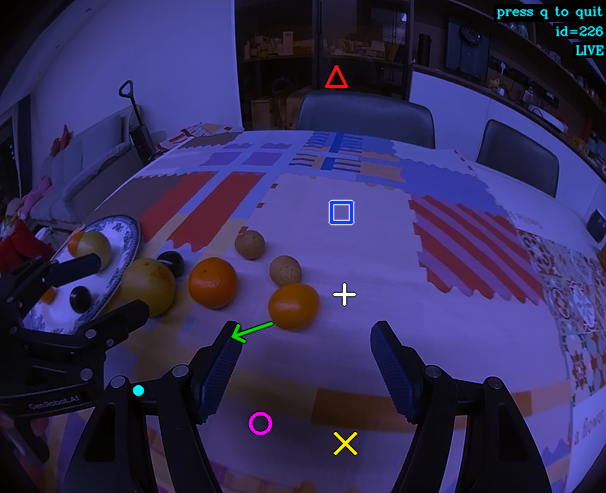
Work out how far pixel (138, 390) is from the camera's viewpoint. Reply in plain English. The range from the camera to pixel (138, 390) is 6 centimeters.
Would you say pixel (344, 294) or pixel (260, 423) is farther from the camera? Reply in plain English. Between pixel (344, 294) and pixel (260, 423), the one lying at greater depth is pixel (344, 294).
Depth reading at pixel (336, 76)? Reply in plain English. Pixel (336, 76) sits 88 centimeters from the camera.
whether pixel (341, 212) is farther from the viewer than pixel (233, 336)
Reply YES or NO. YES
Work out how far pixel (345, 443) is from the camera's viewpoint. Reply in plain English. The depth at pixel (345, 443) is 11 centimeters.
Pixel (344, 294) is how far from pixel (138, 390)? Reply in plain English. In the real scene, pixel (138, 390) and pixel (344, 294) are separated by 16 centimeters, point to point.
